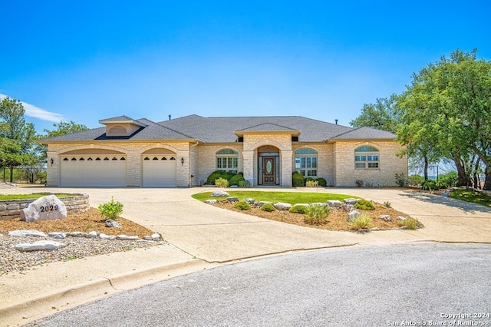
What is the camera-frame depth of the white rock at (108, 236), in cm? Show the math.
Edges: (98, 235), (115, 238)
Real size across the view ≈ 38.9 cm
Size in the image = √((115 - 98)² + (238 - 235)²) = 17 px
Focal length ≈ 330 px
Depth = focal length · real size / size in the image = 330 · 38.9 / 17 = 755.1 cm
